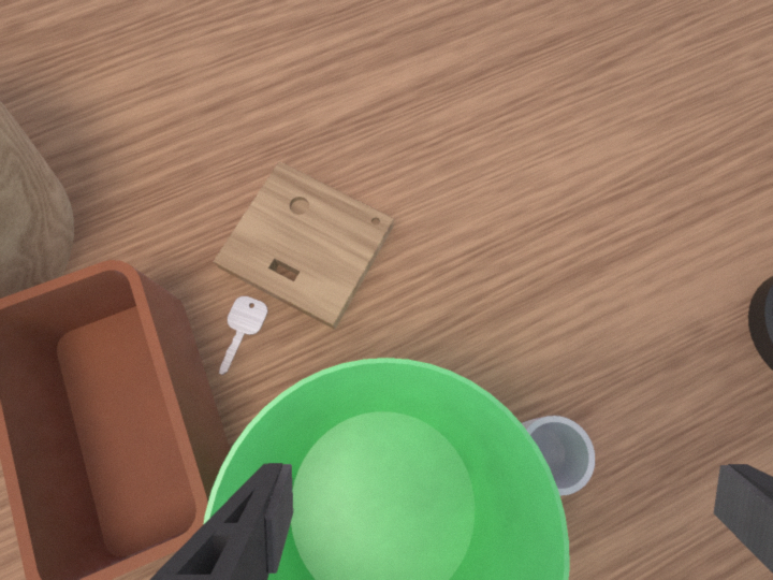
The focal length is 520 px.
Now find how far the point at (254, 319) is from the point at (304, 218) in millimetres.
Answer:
79mm
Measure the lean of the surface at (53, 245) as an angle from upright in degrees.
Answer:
11 degrees
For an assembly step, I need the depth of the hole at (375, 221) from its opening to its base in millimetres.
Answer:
3mm
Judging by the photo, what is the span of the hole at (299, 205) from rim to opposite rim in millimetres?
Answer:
14mm
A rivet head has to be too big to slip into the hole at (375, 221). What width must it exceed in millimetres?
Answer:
6mm
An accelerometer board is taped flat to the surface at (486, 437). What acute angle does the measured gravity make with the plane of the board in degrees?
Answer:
8 degrees
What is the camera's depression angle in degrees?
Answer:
74 degrees
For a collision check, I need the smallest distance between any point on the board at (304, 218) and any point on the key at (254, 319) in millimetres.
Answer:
7mm
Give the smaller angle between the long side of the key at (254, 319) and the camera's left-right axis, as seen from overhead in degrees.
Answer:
70 degrees
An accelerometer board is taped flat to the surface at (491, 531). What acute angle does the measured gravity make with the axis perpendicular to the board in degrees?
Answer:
79 degrees
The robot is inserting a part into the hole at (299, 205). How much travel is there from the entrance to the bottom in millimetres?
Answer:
6mm
